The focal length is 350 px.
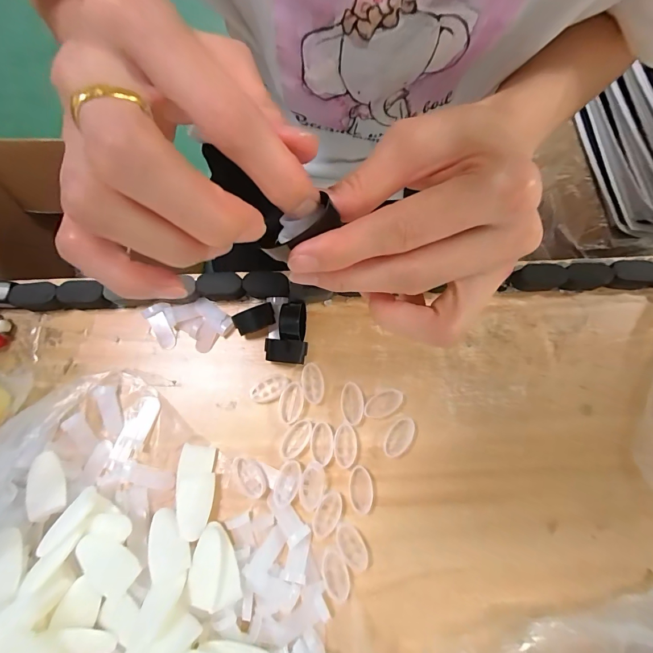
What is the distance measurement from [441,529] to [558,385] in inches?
5.80

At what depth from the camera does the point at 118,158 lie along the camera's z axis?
8.8 cm

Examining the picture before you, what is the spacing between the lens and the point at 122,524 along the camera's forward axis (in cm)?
24.0

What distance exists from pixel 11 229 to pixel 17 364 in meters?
0.776

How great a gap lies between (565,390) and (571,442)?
0.130 ft

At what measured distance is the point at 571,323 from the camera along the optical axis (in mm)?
298

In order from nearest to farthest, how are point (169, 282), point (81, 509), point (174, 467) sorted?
1. point (169, 282)
2. point (81, 509)
3. point (174, 467)

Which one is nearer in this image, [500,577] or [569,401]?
[500,577]

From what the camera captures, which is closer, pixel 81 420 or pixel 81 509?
pixel 81 509

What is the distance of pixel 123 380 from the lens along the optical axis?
0.286 m

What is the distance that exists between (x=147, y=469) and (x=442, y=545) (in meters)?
0.228

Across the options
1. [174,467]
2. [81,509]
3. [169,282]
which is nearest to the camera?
[169,282]

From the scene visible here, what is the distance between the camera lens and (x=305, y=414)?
28.2 cm

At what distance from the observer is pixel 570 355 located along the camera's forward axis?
0.946 ft

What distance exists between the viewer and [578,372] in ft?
0.939

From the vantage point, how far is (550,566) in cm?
25.2

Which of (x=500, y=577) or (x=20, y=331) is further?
(x=20, y=331)

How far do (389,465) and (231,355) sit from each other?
0.508ft

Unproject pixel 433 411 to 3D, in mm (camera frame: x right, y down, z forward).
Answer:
(85, 68, 280)

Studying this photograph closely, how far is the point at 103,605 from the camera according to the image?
0.231 metres

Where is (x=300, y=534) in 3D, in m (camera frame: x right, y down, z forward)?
(-0.019, 0.150, 0.254)

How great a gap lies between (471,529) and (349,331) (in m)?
0.175

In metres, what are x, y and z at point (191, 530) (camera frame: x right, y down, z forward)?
(-0.095, 0.144, 0.247)
